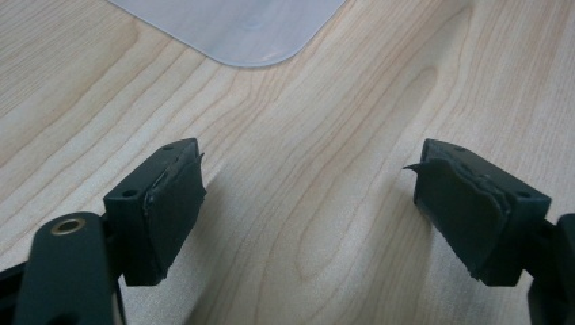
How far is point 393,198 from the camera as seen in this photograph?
10.3cm

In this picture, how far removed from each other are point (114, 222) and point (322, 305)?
2.46 inches

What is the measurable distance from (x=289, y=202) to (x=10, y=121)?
115mm

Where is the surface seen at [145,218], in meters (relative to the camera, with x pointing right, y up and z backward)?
(-0.029, -0.012, -0.060)

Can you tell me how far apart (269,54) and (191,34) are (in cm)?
3.8

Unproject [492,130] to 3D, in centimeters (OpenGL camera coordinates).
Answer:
(8.1, 1.3, -11.5)

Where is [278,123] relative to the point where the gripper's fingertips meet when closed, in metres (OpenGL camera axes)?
(-0.013, 0.017, -0.004)

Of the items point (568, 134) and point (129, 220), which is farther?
point (568, 134)

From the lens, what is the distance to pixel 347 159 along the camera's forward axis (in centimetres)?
10.9

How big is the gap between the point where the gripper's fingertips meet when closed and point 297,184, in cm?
1.1

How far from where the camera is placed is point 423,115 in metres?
0.118

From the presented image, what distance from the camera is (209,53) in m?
0.131

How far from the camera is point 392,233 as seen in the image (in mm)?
98

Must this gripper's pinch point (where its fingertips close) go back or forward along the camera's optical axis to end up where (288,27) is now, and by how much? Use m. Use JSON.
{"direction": "forward", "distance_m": 0.026}

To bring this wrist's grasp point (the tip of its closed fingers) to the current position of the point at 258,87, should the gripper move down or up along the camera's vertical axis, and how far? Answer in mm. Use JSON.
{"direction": "up", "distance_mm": 33}

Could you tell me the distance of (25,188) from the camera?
0.104 metres

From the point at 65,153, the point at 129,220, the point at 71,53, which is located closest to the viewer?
the point at 129,220

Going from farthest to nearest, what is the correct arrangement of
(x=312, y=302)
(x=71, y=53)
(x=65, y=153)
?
(x=71, y=53)
(x=65, y=153)
(x=312, y=302)

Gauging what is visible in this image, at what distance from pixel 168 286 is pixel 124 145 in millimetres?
55

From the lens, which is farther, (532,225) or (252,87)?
(252,87)

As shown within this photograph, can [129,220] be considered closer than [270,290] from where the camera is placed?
Yes

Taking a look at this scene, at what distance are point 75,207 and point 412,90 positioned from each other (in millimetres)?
136

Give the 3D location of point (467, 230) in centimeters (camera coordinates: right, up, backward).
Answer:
(4.3, -1.6, -7.0)

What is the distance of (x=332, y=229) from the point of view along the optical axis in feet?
0.323

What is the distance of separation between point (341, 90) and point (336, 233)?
60 millimetres

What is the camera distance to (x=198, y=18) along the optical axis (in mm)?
140

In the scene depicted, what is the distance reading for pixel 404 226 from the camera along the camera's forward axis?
0.325 feet
